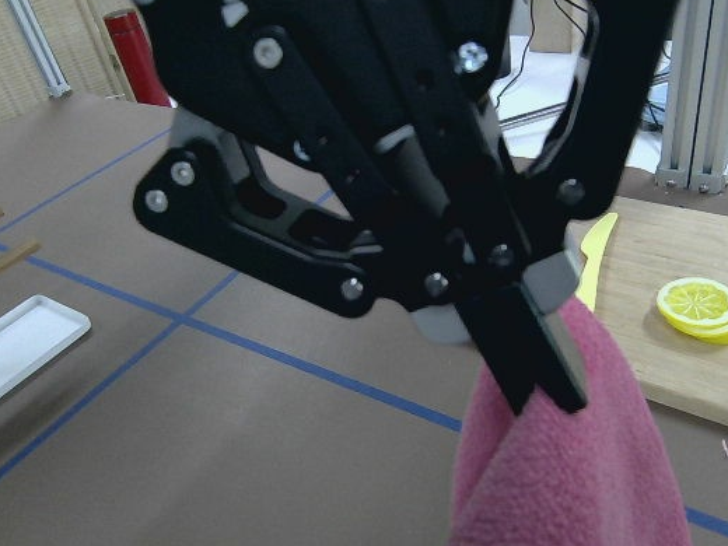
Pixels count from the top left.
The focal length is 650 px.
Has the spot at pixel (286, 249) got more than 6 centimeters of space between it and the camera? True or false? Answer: True.
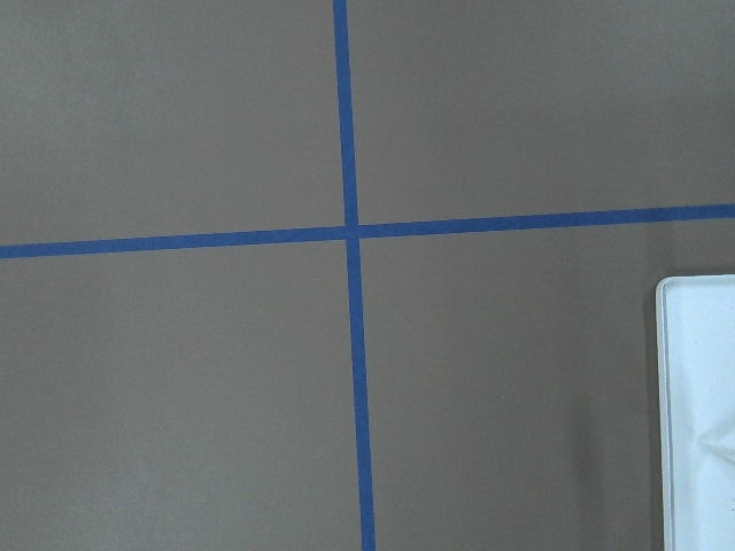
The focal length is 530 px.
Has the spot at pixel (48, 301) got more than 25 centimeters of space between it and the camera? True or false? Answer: True.
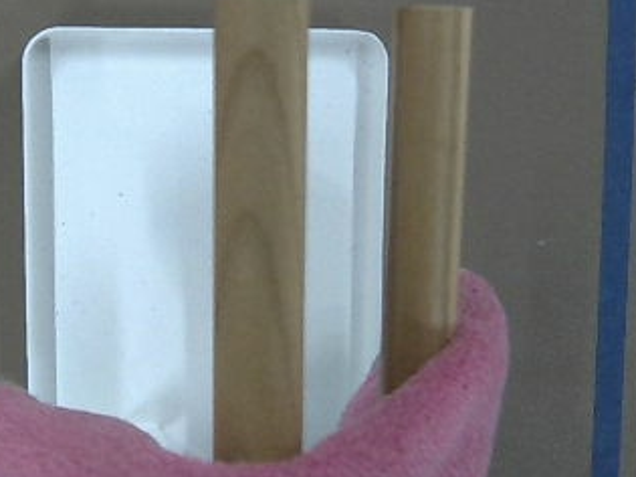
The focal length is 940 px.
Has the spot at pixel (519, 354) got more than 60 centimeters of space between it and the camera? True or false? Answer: False.
